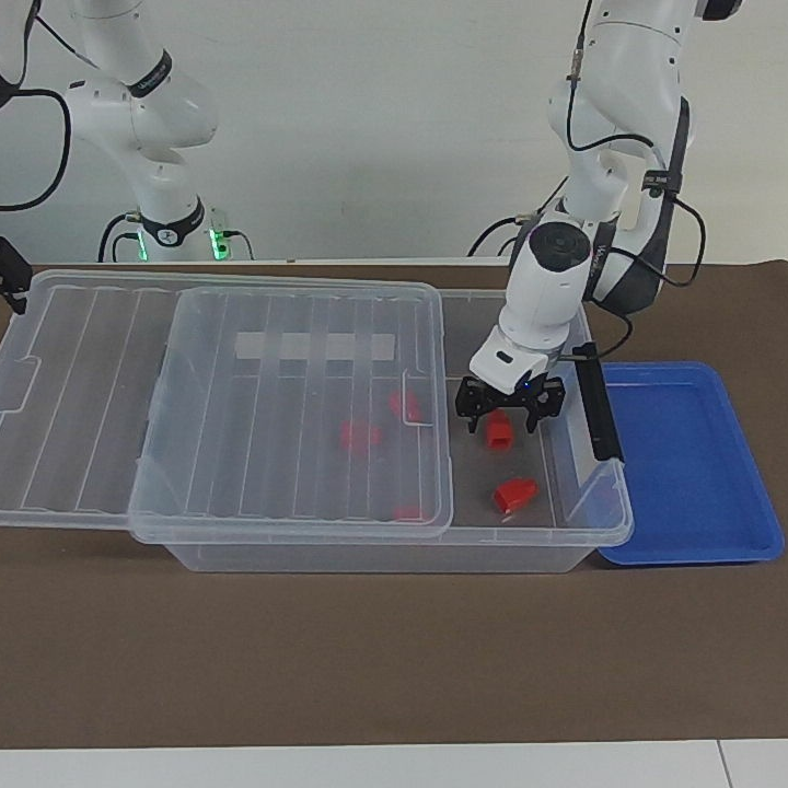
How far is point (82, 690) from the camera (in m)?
0.81
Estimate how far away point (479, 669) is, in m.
0.84
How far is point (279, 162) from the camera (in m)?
1.78
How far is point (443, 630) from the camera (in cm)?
86.3
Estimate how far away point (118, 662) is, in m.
0.83
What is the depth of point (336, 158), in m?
1.77
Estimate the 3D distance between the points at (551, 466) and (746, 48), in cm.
125.5
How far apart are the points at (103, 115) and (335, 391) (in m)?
0.63
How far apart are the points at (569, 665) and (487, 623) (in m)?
0.11
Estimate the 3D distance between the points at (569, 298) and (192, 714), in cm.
65.8
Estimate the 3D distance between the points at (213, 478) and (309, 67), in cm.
117.1
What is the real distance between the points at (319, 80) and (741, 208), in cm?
127.8
